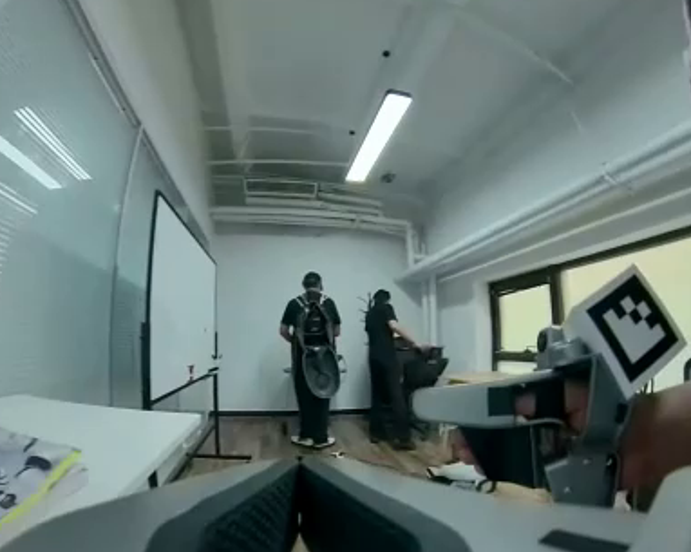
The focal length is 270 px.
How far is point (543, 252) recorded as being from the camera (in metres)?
2.426

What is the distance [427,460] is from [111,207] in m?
2.990

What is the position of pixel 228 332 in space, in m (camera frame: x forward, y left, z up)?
(3.327, 1.533, -0.726)

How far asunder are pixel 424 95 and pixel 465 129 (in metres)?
0.689

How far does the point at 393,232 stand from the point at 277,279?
5.937 ft

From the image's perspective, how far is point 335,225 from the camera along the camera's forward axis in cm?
390.7

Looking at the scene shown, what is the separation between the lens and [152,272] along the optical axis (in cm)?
91.9

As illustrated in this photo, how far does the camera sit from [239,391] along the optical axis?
10.421ft

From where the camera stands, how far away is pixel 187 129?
7.378ft

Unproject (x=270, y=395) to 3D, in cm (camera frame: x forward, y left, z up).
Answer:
(327.5, 96.2, -157.6)

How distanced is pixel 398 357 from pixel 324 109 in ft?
9.011

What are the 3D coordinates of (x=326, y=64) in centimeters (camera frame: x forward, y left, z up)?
(226.2, 9.9, 195.6)

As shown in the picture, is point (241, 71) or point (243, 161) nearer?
point (241, 71)

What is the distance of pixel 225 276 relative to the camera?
350.2 centimetres

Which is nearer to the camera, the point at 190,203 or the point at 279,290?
the point at 190,203

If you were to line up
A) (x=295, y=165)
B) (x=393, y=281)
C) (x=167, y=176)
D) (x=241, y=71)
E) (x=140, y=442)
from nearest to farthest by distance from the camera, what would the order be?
(x=140, y=442)
(x=167, y=176)
(x=241, y=71)
(x=295, y=165)
(x=393, y=281)

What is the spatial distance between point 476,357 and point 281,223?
302.1 centimetres

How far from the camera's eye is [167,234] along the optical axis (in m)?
1.086

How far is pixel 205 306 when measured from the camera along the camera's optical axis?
1738mm

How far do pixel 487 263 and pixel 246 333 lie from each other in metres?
3.034

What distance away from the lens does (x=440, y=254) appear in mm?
3122

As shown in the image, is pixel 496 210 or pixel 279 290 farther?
pixel 279 290

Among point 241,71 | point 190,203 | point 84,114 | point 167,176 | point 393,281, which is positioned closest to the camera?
point 84,114
